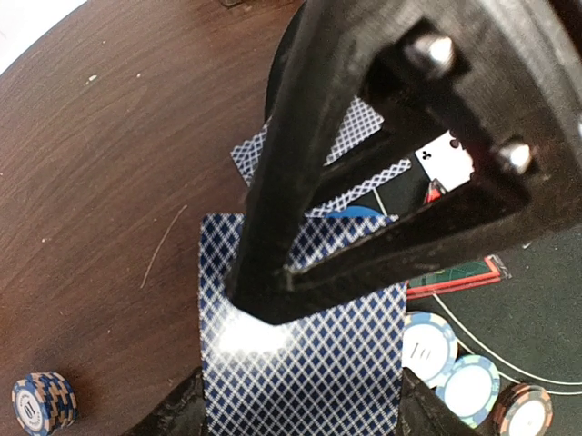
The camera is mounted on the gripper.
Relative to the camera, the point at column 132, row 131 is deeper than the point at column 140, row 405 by 1.6 inches.
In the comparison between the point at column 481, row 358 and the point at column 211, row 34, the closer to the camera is the point at column 481, row 358.
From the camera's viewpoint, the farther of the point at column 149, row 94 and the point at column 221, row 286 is the point at column 149, row 94.
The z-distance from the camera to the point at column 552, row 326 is 5.3 inches.
